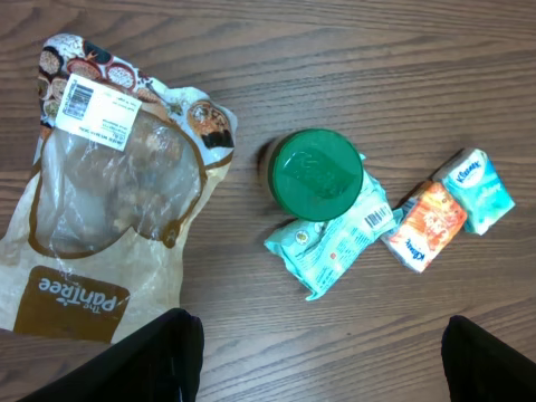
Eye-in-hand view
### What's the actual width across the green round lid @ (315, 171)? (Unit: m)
About 0.066 metres.

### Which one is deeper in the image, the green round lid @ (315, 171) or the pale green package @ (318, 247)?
The pale green package.

